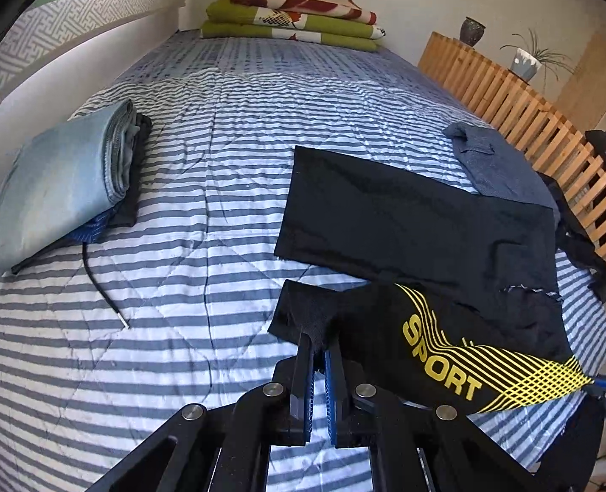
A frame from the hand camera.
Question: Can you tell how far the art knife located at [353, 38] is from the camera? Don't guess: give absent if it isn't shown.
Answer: absent

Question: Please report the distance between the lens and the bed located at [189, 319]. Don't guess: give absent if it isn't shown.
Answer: 20.7 cm.

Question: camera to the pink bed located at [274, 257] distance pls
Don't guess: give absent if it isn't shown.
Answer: absent

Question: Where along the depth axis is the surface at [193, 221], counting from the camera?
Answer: 26.4 cm.

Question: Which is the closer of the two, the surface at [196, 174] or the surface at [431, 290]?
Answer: The surface at [431, 290].

